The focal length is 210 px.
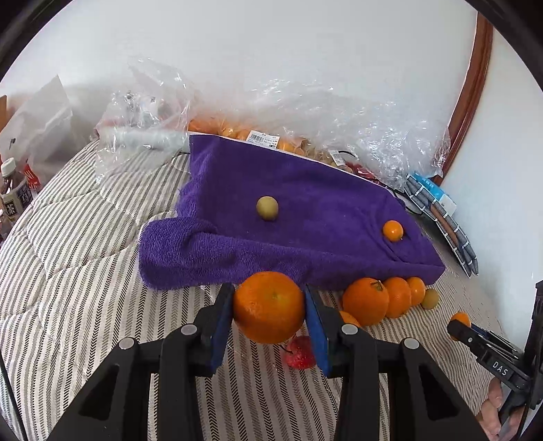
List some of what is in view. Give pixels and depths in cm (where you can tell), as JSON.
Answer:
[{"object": "purple towel", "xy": [307, 230], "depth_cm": 23.7}, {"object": "striped bedcover", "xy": [81, 272]}, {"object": "large orange", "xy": [268, 306], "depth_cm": 9.7}]

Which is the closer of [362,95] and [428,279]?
[428,279]

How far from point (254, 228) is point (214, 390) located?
0.491 feet

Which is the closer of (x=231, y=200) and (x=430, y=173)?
(x=231, y=200)

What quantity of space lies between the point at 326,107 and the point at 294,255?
39.5 cm

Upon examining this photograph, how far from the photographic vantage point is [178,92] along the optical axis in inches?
8.47

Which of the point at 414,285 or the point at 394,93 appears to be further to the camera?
the point at 394,93

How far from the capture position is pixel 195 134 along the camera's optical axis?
0.273m

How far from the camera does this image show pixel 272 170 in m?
0.307

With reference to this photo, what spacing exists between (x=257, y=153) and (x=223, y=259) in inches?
8.05

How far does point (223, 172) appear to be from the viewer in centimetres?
24.8

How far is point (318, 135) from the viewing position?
42.3 cm

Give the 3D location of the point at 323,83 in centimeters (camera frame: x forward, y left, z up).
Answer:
(39.6, -11.5, 30.7)

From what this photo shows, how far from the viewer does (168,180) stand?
238mm

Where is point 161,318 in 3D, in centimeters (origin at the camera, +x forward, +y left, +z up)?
(11.8, 7.4, -6.5)

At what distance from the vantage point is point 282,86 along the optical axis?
15.04 inches

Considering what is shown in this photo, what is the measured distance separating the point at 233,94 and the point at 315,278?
0.389 metres

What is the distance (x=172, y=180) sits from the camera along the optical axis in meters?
0.241
